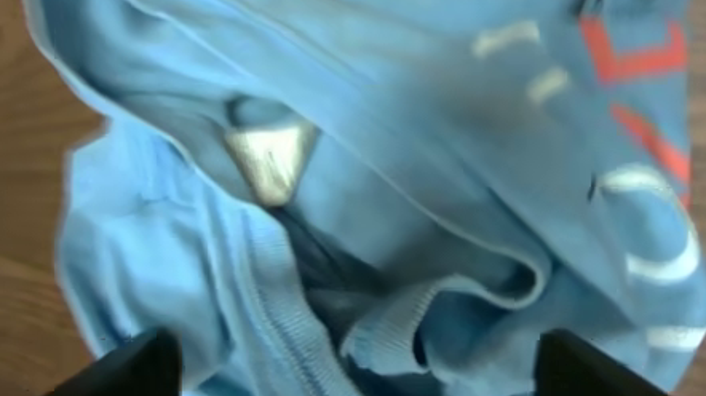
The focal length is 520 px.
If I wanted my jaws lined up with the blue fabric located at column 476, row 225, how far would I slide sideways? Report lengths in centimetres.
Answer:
Right 3.4 centimetres
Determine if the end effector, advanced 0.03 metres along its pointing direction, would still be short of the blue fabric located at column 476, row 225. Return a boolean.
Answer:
True
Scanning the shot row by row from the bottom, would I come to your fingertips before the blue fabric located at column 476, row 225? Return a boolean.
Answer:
True
